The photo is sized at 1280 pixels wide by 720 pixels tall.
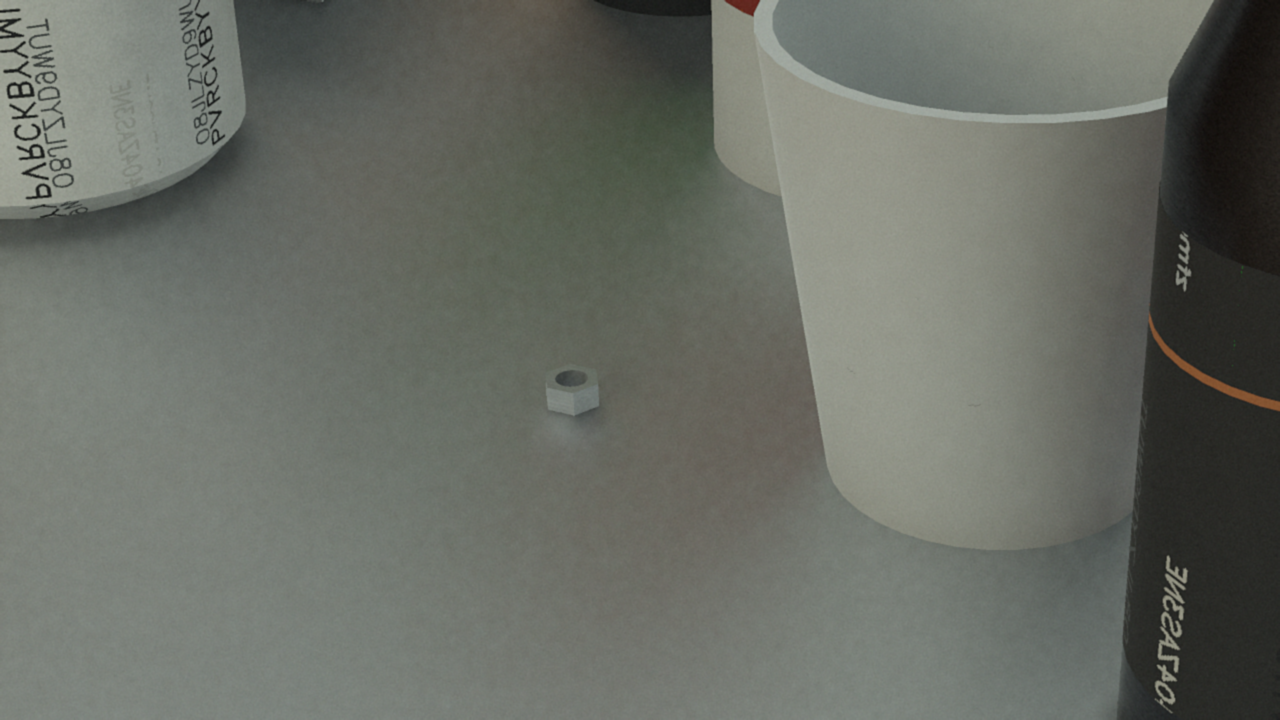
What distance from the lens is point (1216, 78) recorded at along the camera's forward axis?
30.3cm

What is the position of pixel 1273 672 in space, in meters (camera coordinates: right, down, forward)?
(0.086, 0.043, 0.329)

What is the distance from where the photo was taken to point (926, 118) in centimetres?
35.8

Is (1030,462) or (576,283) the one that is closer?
(1030,462)

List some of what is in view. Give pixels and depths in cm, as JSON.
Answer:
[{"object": "nut", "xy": [572, 389], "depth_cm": 44.8}]

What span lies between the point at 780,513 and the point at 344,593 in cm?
7.7

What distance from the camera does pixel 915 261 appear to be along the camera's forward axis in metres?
0.375

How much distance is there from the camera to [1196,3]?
0.406m

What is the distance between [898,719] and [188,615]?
0.119m

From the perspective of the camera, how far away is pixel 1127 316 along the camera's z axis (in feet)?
1.251

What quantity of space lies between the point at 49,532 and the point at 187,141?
13.9 centimetres

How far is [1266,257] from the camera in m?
0.301

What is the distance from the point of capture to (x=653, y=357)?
1.535 feet

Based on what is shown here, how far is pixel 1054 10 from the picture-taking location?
0.426m

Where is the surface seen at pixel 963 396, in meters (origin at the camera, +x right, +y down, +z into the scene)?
(0.052, 0.006, 0.388)

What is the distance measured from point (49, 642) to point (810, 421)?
142 mm

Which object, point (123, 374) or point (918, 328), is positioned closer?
point (918, 328)

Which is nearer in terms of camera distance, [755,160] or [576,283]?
[576,283]
